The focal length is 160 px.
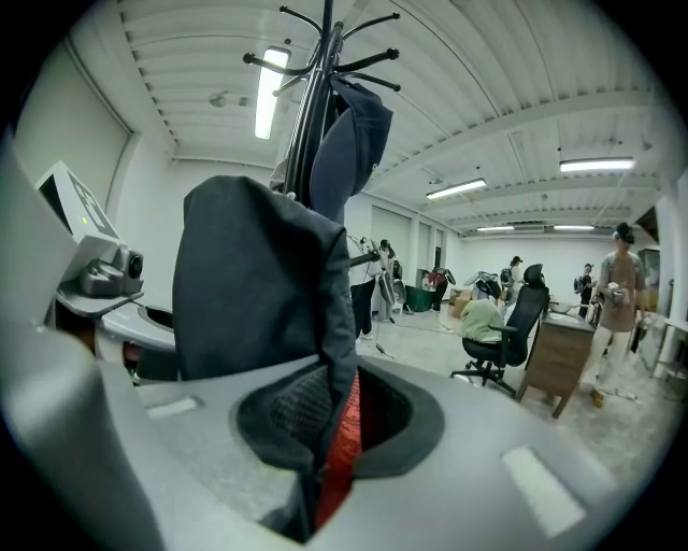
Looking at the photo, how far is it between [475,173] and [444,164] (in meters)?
0.67

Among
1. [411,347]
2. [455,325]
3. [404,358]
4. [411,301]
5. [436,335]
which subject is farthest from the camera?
[411,301]

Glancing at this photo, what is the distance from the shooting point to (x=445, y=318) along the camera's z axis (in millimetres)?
3315

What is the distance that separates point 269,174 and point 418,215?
12.295ft

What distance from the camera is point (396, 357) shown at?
1779mm

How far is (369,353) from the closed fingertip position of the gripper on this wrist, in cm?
201.4

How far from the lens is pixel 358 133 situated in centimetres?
14.0

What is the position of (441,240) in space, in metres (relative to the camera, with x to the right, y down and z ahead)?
(2.928, -1.012, 4.456)

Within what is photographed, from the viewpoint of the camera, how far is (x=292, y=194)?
163mm

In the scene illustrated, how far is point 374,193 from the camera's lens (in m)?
3.40

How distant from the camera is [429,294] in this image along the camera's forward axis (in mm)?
3732

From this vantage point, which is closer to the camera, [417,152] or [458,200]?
[417,152]

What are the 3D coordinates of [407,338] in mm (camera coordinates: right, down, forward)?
(972, 999, 2313)

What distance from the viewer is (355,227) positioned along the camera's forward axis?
3421 millimetres

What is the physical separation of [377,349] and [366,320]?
43.7 cm

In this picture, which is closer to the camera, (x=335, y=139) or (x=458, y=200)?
(x=335, y=139)

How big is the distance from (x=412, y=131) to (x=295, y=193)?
8.401ft

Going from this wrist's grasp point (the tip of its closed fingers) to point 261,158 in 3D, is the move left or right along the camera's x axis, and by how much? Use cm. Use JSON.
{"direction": "left", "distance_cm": 143.4}

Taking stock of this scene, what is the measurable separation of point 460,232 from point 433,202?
5.830ft

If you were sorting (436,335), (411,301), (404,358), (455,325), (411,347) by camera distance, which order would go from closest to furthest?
(404,358) < (411,347) < (436,335) < (455,325) < (411,301)

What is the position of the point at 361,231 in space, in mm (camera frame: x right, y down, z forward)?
(369, -922, 3487)

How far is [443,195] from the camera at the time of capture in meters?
2.65

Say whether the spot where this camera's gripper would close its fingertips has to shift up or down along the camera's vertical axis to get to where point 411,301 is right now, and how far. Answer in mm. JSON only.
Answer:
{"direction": "down", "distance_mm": 619}

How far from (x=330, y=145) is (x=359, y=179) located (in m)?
0.05

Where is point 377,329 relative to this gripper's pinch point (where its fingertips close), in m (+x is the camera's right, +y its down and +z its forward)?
(0.563, 0.895, 2.521)

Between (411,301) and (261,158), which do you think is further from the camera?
(411,301)

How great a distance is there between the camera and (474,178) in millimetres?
2263
